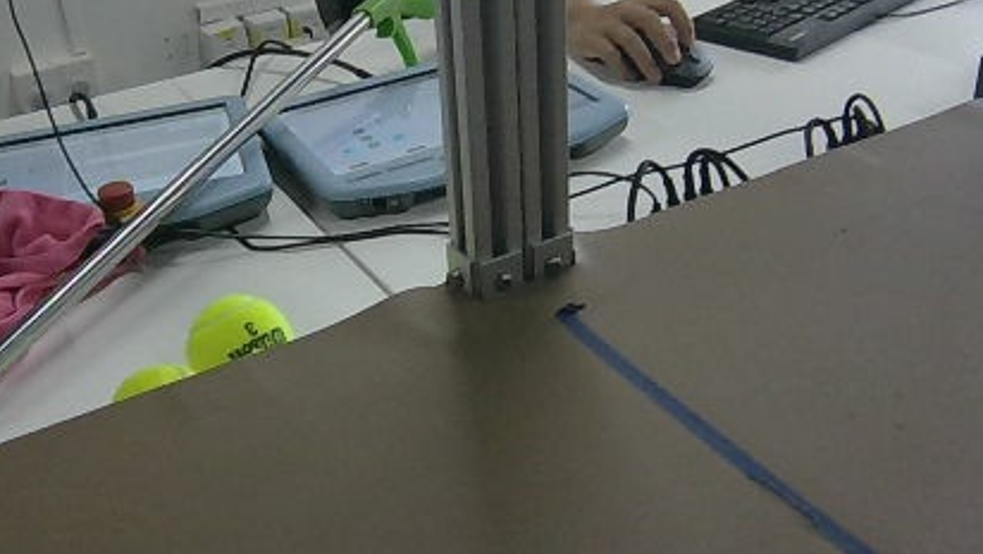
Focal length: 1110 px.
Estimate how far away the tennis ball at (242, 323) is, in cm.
69.1
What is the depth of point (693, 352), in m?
0.553
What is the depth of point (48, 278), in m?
0.830
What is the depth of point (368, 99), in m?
1.065
